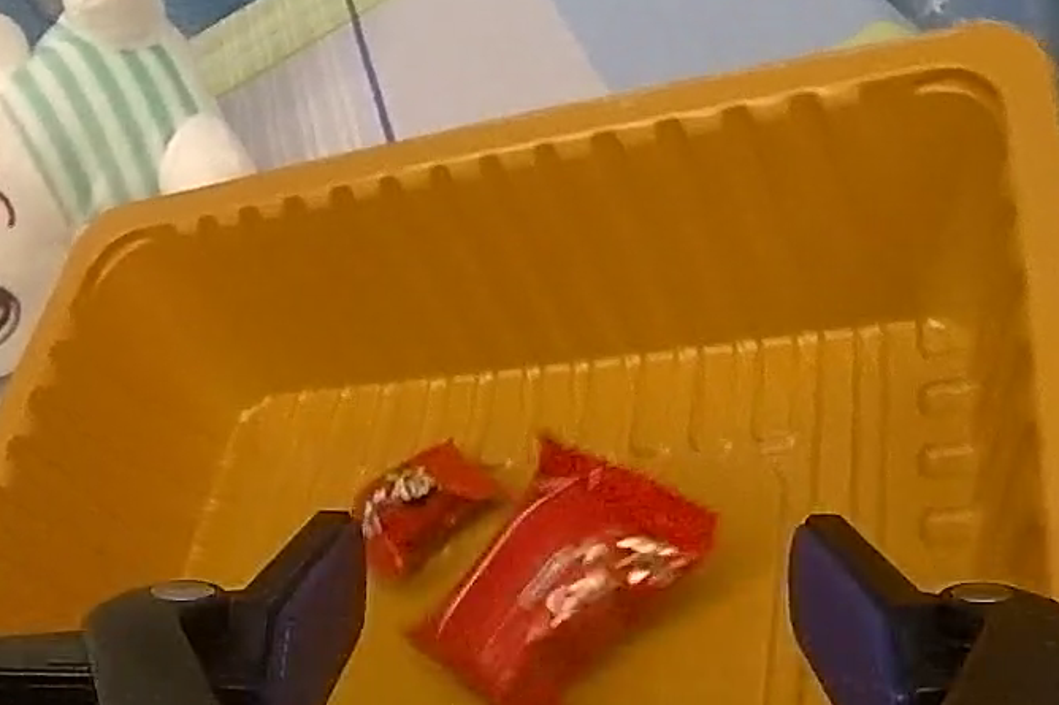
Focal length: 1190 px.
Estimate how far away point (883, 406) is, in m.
0.267
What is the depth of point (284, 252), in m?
0.315
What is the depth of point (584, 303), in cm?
30.0
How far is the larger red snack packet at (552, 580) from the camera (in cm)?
25.0
